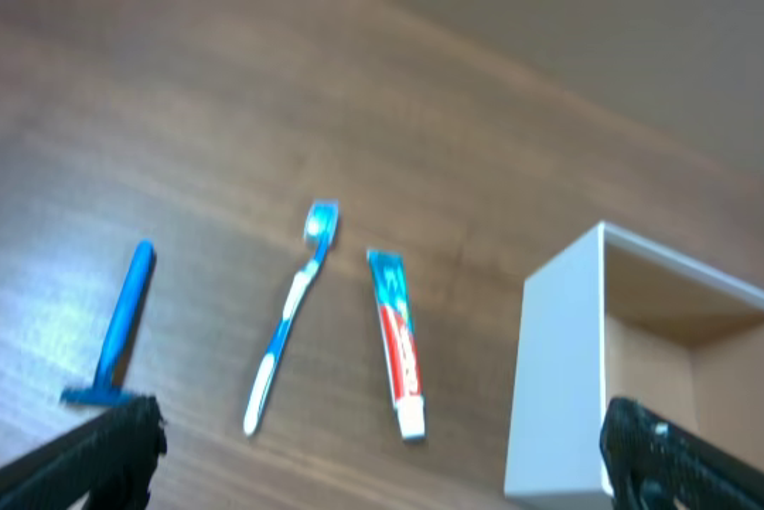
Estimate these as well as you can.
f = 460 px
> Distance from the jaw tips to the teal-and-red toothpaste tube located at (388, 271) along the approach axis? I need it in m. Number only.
0.255
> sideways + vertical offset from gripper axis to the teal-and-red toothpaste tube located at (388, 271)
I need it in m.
0.004 right, 0.101 down
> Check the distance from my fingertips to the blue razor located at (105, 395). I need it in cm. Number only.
24.8
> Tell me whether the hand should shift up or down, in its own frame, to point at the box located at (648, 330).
down
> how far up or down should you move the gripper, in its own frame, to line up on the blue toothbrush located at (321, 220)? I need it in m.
0.066 down
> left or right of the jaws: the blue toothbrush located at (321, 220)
left
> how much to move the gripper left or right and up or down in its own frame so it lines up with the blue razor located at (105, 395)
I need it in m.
0.167 left, 0.123 down
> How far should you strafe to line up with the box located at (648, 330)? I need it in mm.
250 right
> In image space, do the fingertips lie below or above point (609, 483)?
above
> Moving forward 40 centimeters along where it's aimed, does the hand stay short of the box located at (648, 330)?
no
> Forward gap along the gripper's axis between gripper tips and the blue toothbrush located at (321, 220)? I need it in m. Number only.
0.278
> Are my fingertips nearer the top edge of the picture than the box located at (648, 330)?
no
